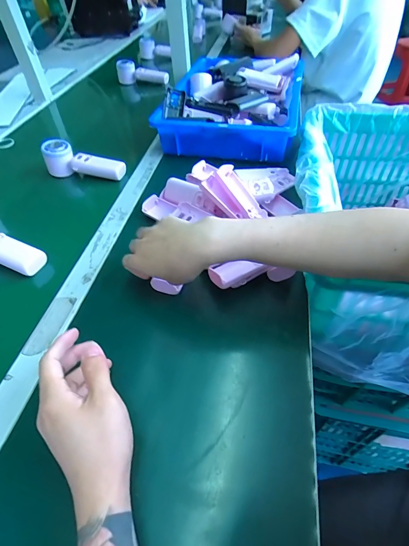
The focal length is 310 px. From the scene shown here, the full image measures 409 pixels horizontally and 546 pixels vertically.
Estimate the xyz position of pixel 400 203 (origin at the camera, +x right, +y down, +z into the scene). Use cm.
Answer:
(45.5, -16.2, 72.0)

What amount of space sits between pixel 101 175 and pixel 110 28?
1269 mm

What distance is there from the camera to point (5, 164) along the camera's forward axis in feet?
2.467

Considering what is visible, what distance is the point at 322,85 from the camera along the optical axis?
1131 mm

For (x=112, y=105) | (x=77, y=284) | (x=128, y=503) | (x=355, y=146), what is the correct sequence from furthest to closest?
1. (x=112, y=105)
2. (x=355, y=146)
3. (x=77, y=284)
4. (x=128, y=503)

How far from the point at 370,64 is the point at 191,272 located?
1265mm

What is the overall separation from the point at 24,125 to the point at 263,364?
857mm

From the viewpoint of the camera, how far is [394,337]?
40.1 cm

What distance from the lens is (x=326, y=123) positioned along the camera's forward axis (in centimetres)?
64.3

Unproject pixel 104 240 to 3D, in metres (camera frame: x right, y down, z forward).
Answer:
(-0.162, -0.052, 0.504)

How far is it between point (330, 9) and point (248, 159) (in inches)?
25.07

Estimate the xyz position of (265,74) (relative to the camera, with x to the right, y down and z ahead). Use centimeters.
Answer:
(14.6, -47.9, 74.9)

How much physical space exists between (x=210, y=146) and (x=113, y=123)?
1418mm

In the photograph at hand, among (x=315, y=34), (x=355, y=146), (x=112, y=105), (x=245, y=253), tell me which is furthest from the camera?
(x=112, y=105)

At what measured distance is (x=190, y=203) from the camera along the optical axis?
1.670 ft

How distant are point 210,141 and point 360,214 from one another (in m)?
0.388

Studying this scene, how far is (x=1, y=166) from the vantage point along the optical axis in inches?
29.28

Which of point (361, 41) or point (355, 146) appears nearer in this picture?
point (355, 146)

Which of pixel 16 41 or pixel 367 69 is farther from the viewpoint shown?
pixel 367 69

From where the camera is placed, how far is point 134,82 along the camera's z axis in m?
0.982

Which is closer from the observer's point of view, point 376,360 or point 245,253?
point 245,253

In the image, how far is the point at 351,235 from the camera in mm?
316

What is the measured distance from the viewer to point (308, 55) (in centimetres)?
100.2
